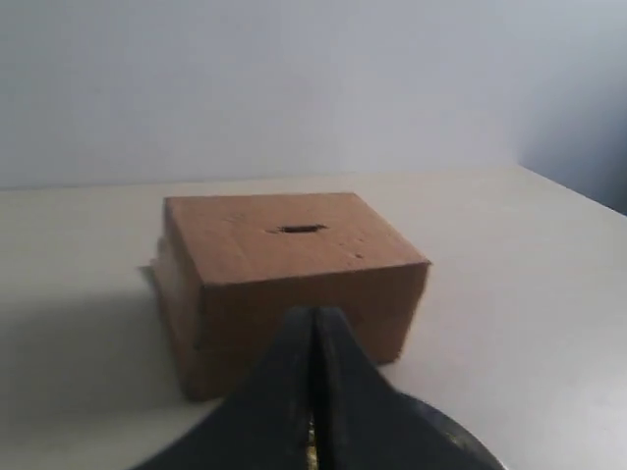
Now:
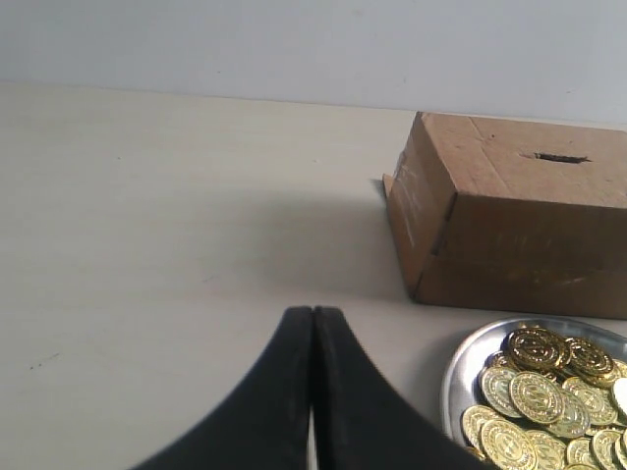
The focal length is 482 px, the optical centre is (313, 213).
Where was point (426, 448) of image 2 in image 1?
on the gripper
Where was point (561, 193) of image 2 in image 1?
[301, 265]
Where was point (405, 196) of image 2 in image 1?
[167, 286]
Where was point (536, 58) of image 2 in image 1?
[284, 126]
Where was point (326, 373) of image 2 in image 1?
on the gripper
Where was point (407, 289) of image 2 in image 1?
[182, 390]
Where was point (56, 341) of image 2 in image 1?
out of view
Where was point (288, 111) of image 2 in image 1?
[35, 202]
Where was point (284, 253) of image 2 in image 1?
[30, 383]
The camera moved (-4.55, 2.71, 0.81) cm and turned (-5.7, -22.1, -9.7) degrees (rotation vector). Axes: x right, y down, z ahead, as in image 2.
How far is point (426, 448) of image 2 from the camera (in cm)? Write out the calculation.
Same point in image 1: it moves with the camera, so can't triangulate
Depth ≈ 6.3 cm
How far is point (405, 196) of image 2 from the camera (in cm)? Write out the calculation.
Same point in image 1: (167, 286)
Lens distortion: small
Corrected for the turn = (167, 286) rotated by (5.7, 22.1, 9.7) degrees = (351, 226)
Disparity in x = 351 - 405 = -54 px
Pixels from centre = 351 - 313 = 38 px
Depth = (focal length × move right - pixels from centre × move ahead) / disparity = (482 × (-4.55) - 38 × 0.81) / (-54) = (-2193.1 - 30.78) / (-54) = -2223.88 / (-54) = 41.2 cm
